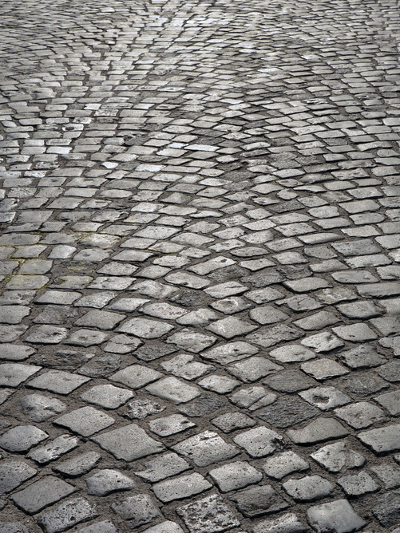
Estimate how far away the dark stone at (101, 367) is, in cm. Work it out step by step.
Opposite edges: (76, 371), (120, 363)
Real size: about 21.4 cm
Apparent size = sqrt((120 - 76)^2 + (371 - 363)^2) = 45 px
Focal length: about 720 px
Depth = focal length * real size / apparent size = 720 * 21.4 / 45 = 342.4 cm
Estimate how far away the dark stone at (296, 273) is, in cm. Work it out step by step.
Opposite edges: (279, 272), (311, 272)
Real size: about 18.7 cm
Apparent size = 311 - 279 = 32 px
Depth = focal length * real size / apparent size = 720 * 18.7 / 32 = 420.8 cm
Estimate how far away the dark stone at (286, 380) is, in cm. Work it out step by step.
Opposite edges: (263, 381), (316, 384)
Real size: about 24.9 cm
Apparent size = sqrt((316 - 263)^2 + (384 - 381)^2) = 53 px
Depth = focal length * real size / apparent size = 720 * 24.9 / 53 = 338.3 cm
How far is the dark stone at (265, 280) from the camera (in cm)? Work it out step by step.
Opposite edges: (241, 280), (283, 277)
Real size: about 24.6 cm
Apparent size = sqrt((283 - 241)^2 + (280 - 277)^2) = 42 px
Depth = focal length * real size / apparent size = 720 * 24.6 / 42 = 421.7 cm
